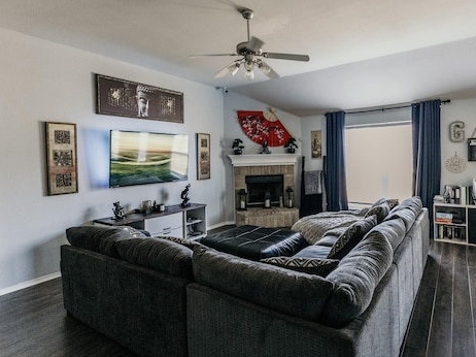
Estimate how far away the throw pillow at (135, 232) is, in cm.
270.3
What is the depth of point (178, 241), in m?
2.297
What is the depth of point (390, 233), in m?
2.320
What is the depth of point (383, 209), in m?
3.223
